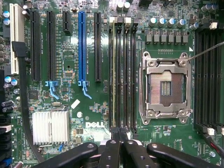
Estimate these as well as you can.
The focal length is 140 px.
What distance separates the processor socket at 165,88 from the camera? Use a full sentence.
The photo places the processor socket at 165,88 at a depth of 7.6 inches.
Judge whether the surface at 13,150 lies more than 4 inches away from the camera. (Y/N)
Y
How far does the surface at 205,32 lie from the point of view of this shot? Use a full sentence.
The distance from the camera to the surface at 205,32 is 7.6 inches.
